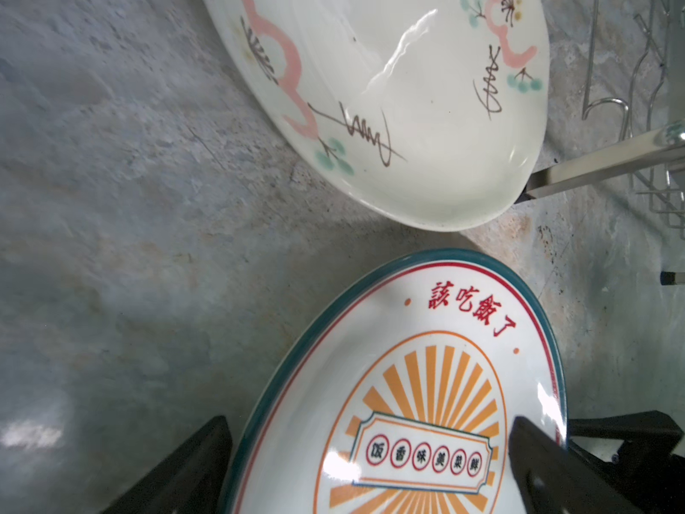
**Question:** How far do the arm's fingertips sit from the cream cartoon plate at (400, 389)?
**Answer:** 4.3 cm.

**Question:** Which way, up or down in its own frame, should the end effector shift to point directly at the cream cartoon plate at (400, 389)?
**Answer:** Down.

